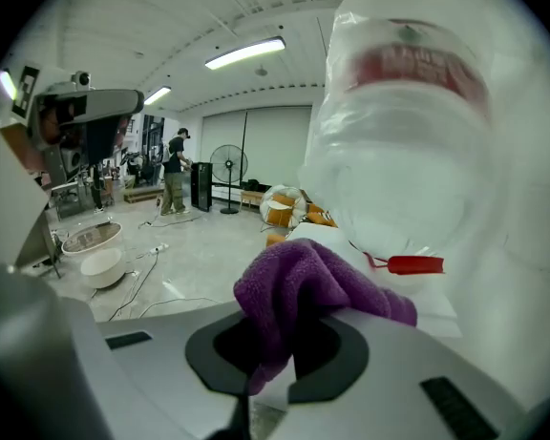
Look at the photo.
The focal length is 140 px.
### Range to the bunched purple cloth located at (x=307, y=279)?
0.082 metres

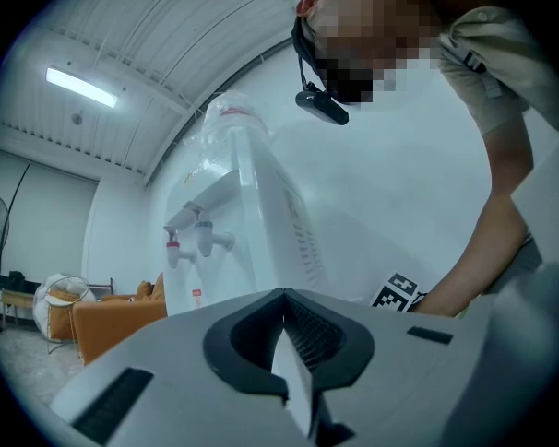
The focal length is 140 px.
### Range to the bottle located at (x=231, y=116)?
0.368 metres

